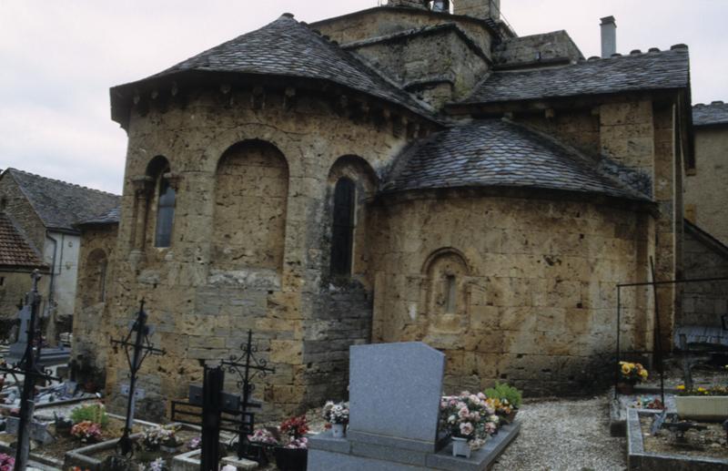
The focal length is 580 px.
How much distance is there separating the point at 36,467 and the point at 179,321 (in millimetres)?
2935

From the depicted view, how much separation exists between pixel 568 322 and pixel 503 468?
4.36m

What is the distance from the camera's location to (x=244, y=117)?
10156mm

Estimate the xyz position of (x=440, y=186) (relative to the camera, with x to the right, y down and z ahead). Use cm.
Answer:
(141, -90, 1059)

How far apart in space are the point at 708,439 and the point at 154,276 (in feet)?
28.6

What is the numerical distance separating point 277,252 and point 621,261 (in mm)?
6431

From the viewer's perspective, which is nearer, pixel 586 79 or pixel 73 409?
pixel 73 409

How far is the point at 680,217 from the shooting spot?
51.5ft

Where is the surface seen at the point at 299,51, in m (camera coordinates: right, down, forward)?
(-1.24, -3.56, 11.17)

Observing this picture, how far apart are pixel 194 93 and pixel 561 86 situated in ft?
26.7

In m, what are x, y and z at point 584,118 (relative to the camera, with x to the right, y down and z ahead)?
(4.80, -2.53, 12.54)

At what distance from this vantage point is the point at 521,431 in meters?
8.02

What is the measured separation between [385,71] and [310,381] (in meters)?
8.49

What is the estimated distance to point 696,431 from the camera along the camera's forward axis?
22.2ft

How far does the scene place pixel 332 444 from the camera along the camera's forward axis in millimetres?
6434

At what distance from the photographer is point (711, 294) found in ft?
50.0

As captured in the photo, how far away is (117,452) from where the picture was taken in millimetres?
7965

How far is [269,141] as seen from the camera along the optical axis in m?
10.1

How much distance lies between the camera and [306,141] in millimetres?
10188

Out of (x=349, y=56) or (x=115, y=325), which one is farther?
(x=349, y=56)

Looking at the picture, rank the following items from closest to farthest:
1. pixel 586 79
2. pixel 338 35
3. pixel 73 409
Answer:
pixel 73 409
pixel 586 79
pixel 338 35

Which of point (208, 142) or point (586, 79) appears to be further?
point (586, 79)

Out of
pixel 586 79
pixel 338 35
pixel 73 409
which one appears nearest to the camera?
pixel 73 409
